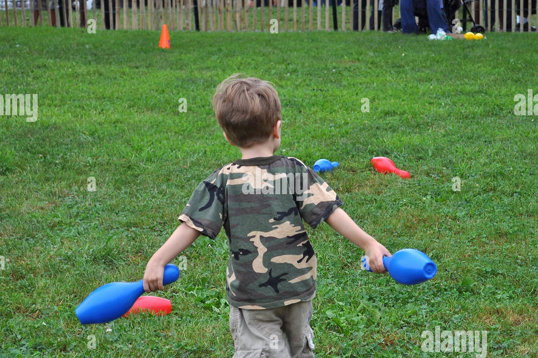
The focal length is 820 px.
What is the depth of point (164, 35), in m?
12.773
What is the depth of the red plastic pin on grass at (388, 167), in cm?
700.0
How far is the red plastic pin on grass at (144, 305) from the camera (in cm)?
473.0
